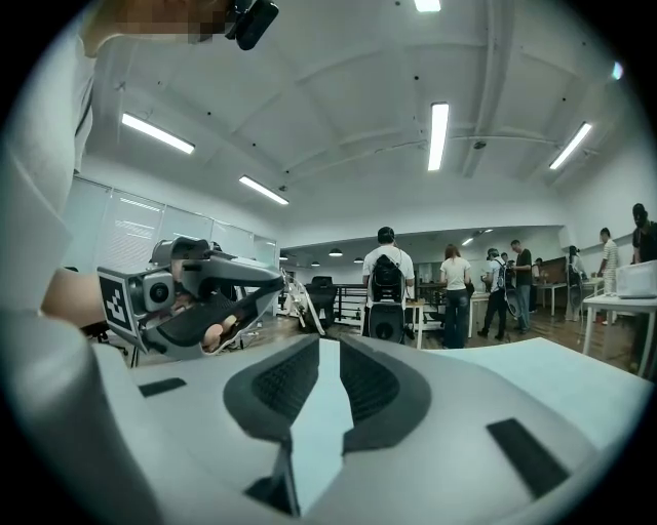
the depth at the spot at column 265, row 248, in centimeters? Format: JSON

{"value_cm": 482.3}

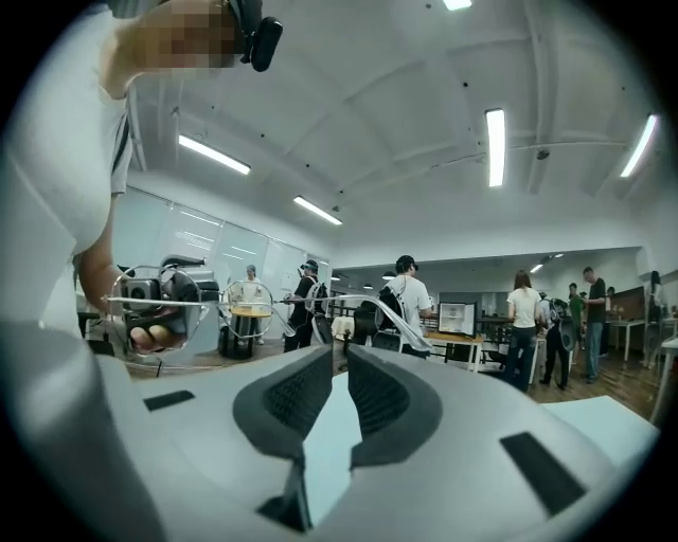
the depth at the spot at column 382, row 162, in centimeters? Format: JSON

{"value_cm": 277.5}

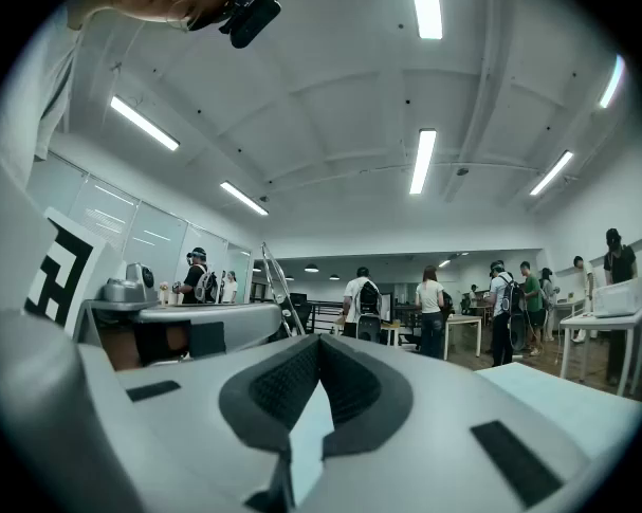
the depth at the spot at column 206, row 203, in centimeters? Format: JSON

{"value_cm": 367.2}

